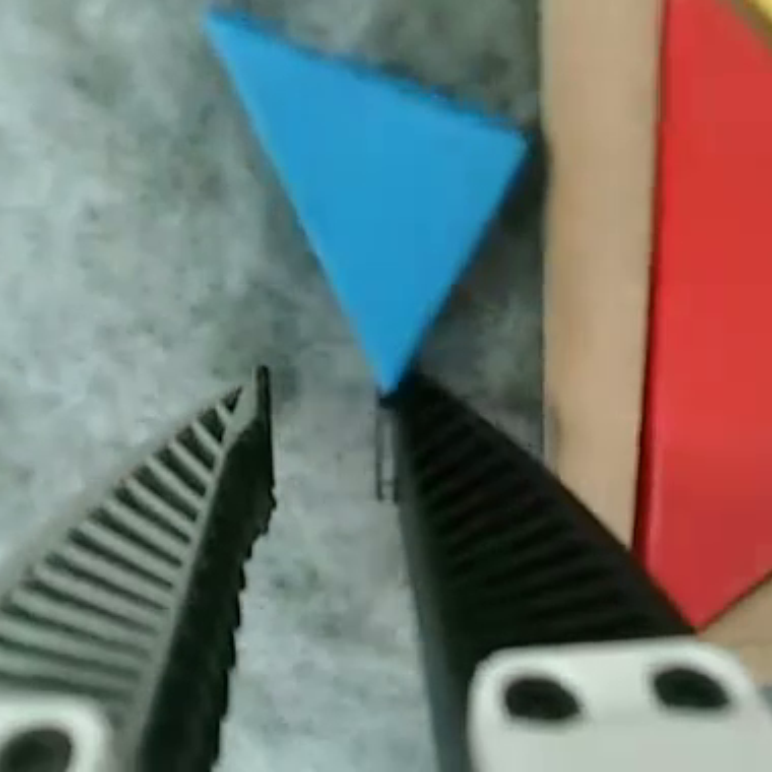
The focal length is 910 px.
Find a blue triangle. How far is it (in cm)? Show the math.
Location: (395, 173)
Endpoints: (294, 206), (484, 113)
Size in pixels = √((484 − 294)² + (206 − 113)²) = 212 px
Real size ≈ 2.3 cm
Depth = focal length × real size ÷ size in pixels = 910 × 2.3 ÷ 212 = 9.9 cm
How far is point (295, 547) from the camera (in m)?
0.136
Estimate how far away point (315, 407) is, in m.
0.124
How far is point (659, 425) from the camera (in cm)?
11.9
